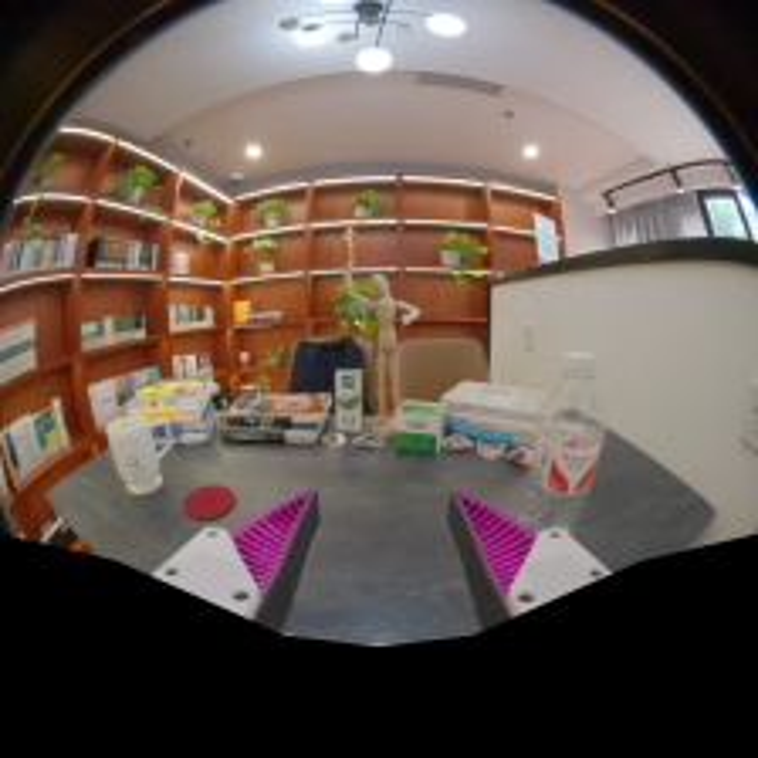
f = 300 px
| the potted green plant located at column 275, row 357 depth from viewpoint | 258 centimetres. |
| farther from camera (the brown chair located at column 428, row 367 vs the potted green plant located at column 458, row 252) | The potted green plant. |
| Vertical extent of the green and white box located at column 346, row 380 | 13 centimetres. |
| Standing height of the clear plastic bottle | 22 centimetres. |
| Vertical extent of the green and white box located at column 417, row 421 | 8 centimetres. |
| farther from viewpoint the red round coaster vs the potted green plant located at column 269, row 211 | The potted green plant. |
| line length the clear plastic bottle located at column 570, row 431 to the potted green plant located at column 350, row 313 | 226 centimetres. |
